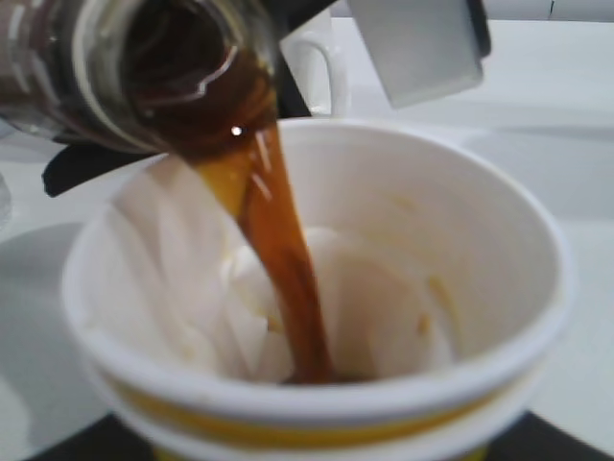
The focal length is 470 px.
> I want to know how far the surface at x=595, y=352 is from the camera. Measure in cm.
~17.6 cm
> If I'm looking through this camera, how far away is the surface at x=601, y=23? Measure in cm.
~49.9 cm
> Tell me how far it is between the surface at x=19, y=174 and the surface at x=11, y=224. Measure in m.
~0.063 m
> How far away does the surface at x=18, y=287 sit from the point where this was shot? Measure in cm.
~22.4 cm
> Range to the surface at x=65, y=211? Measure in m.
~0.276 m
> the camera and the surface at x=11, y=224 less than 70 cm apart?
yes
